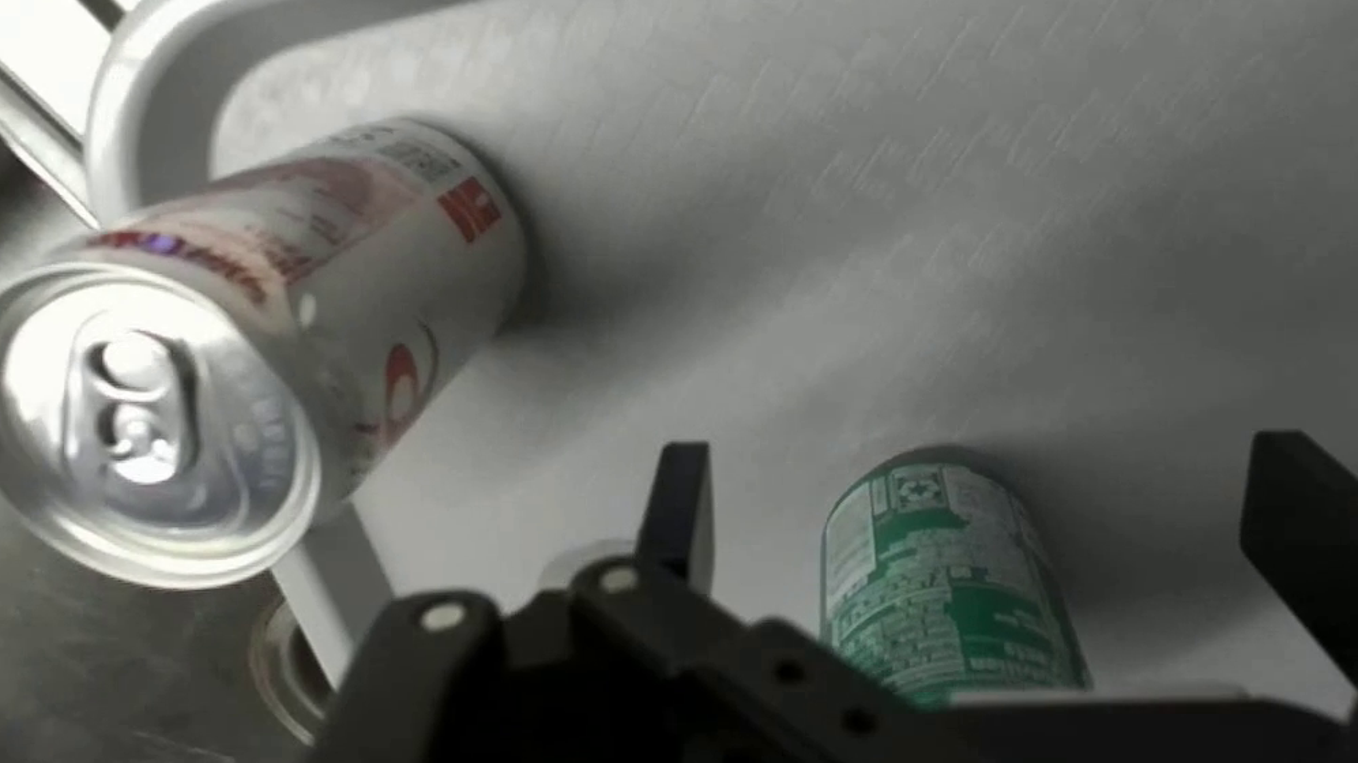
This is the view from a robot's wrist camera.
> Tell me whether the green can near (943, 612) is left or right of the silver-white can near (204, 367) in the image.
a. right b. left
a.
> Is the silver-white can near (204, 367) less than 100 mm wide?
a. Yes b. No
a.
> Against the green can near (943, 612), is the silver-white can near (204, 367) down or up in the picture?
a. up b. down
a.
